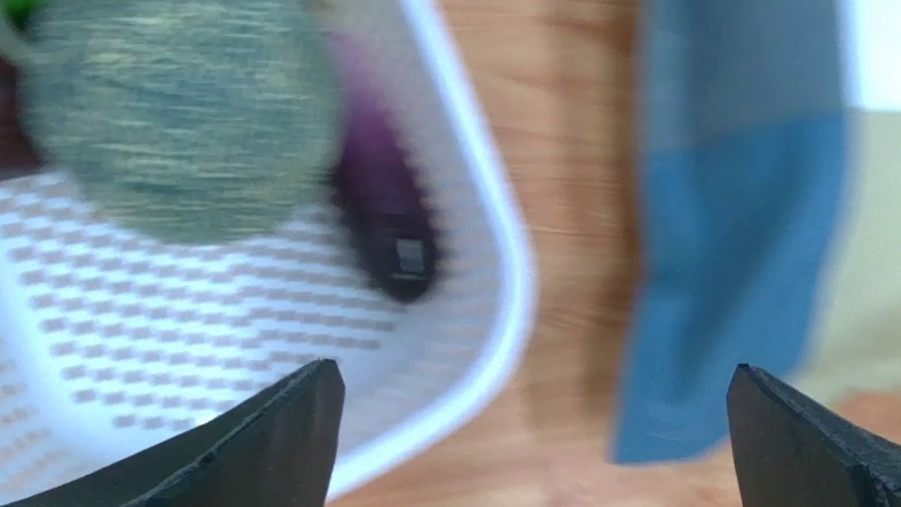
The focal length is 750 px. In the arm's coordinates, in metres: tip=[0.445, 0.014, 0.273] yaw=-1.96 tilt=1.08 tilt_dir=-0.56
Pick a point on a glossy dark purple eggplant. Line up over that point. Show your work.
Glossy dark purple eggplant: at (377, 190)
Going straight down, the gripper lands at: (407, 403)
Gap right in the image ≈ -0.015 m
Gap up in the image ≈ 0.101 m
Image right, in the arm's axes = (cos(yaw), sin(yaw)) = (cos(-1.96), sin(-1.96)) = (-0.379, -0.925)
Image up, in the arm's axes = (-sin(yaw), cos(yaw)) = (0.925, -0.379)
Move = gap right × image right + gap up × image up = -0.015 × (-0.379, -0.925) + 0.101 × (0.925, -0.379) = (0.099, -0.024) m
Goal = tip + move = (0.445, 0.014) + (0.099, -0.024) = (0.544, -0.010) m
Distance to move = √(0.099² + (-0.024)²) = 0.102 m
Lined up to begin with (within 0.02 m)? 0.102 ≥ 0.02, so no
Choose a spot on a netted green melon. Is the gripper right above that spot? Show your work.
Netted green melon: at (179, 90)
Going straight down, the gripper lands at: (407, 403)
Gap right in the image ≈ -0.093 m
Gap up in the image ≈ 0.107 m
Image right, in the arm's axes = (cos(yaw), sin(yaw)) = (cos(-1.96), sin(-1.96)) = (-0.379, -0.925)
Image up, in the arm's axes = (-sin(yaw), cos(yaw)) = (0.925, -0.379)
Move = gap right × image right + gap up × image up = -0.093 × (-0.379, -0.925) + 0.107 × (0.925, -0.379) = (0.134, 0.045) m
Goal = tip + move = (0.445, 0.014) + (0.134, 0.045) = (0.579, 0.059) m
Distance to move = √(0.134² + 0.045²) = 0.141 m
Lined up (within 0.02 m)? 0.141 ≥ 0.02, so no
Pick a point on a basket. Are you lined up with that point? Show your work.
Basket: at (47, 336)
Going straight down, the gripper lands at: (407, 403)
Gap right in the image ≈ -0.159 m
Gap up in the image ≈ 0.029 m
Image right, in the arm's axes = (cos(yaw), sin(yaw)) = (cos(-1.96), sin(-1.96)) = (-0.379, -0.925)
Image up, in the arm's axes = (-sin(yaw), cos(yaw)) = (0.925, -0.379)
Move = gap right × image right + gap up × image up = -0.159 × (-0.379, -0.925) + 0.029 × (0.925, -0.379) = (0.087, 0.136) m
Goal = tip + move = (0.445, 0.014) + (0.087, 0.136) = (0.532, 0.150) m
Distance to move = √(0.087² + 0.136²) = 0.161 m
Lined up (within 0.02 m)? 0.161 ≥ 0.02, so no
